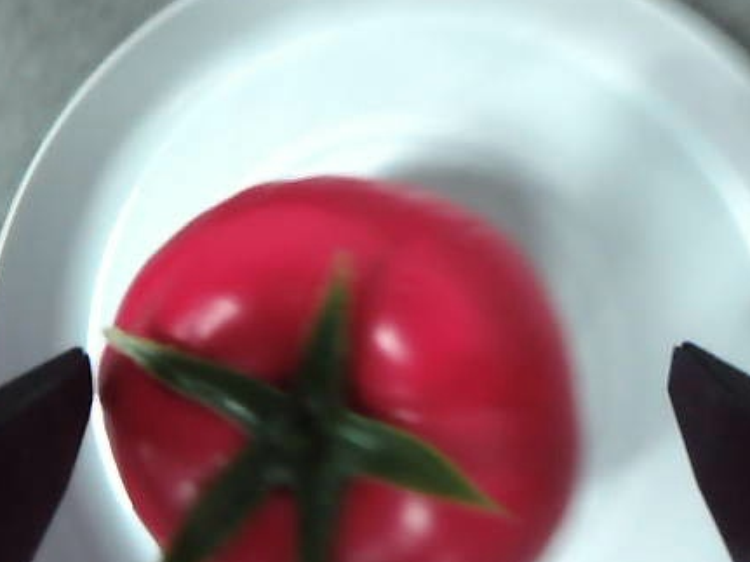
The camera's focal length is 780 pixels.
Is the white plate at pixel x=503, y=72 higher or lower than the gripper's aim point in the wrist camera, and by what distance (millimetres)?
33 mm up
wrist camera: gripper needs up or down to point at the glossy red tomato?
up
Tell me the distance from the camera to the white plate. Use millimetres.
172 mm
Could you work out how far sideways the hand needs to shift to line up with the glossy red tomato (millimetres)?
10 mm to the right
